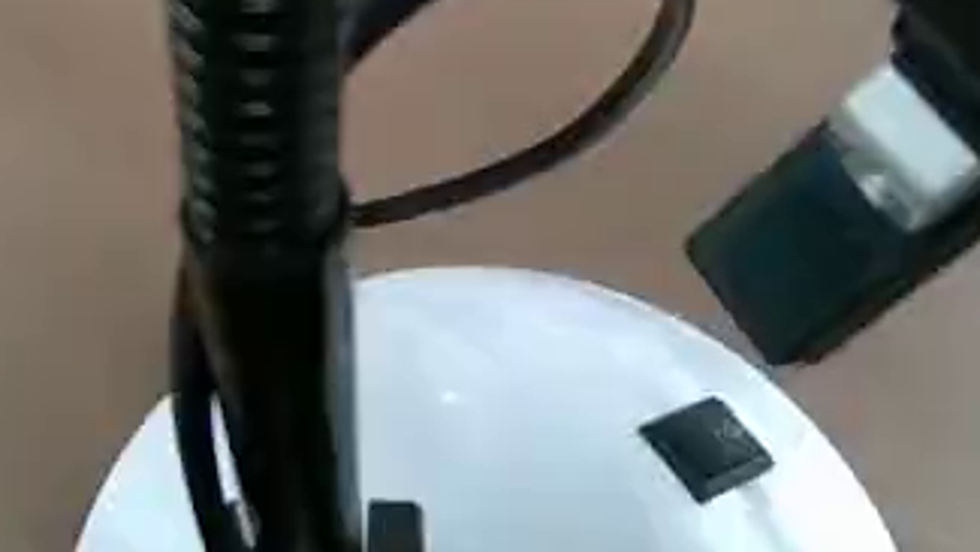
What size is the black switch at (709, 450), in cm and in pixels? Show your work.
Real span ~ 1.6 cm
Opposite edges: (677, 411), (737, 483)
Apparent span = sqrt((737 - 677)**2 + (483 - 411)**2) = 94 px
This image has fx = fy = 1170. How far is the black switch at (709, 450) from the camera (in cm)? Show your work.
Distance from the camera = focal length * real span / apparent span = 1170 * 1.6 / 94 = 19.9 cm
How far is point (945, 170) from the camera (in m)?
0.135
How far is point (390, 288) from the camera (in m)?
0.225
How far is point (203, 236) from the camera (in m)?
0.077
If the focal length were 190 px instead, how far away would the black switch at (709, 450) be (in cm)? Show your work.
Distance from the camera = focal length * real span / apparent span = 190 * 1.6 / 94 = 3.2 cm
